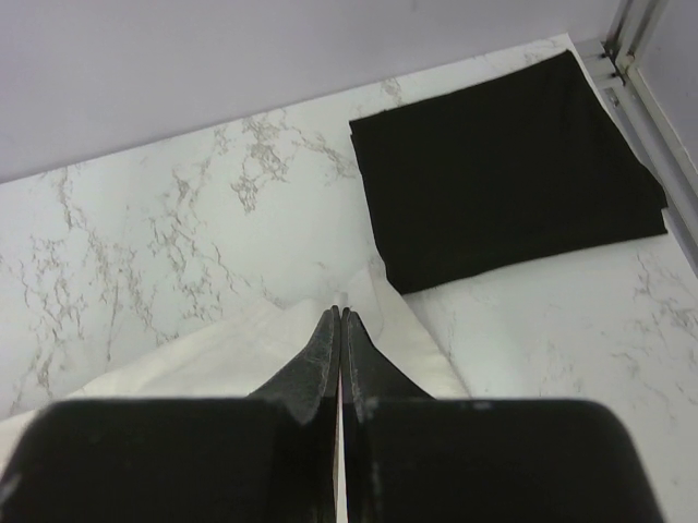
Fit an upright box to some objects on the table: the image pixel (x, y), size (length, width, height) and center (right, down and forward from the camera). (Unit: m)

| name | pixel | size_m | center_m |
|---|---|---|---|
| black folded cloth | [529, 163] | [0.231, 0.198, 0.017] | [0.131, -0.084, 0.395] |

